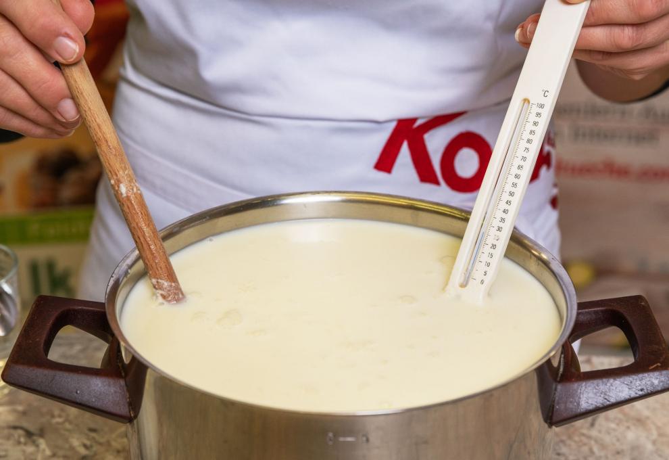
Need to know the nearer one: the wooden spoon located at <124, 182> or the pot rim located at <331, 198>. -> the wooden spoon
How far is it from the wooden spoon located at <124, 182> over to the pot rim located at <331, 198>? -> Estimated: 14.7 cm.
